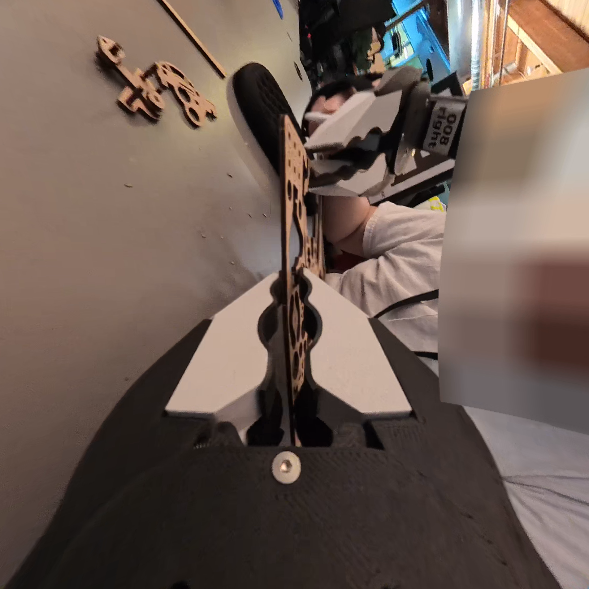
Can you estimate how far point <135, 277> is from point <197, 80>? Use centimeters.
19.3 centimeters
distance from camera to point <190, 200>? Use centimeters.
17.0 centimeters
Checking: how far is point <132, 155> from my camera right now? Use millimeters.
139 millimeters
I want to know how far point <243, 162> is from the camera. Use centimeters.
24.2 centimeters
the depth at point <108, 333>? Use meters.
0.108 meters
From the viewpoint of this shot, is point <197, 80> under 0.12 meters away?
no
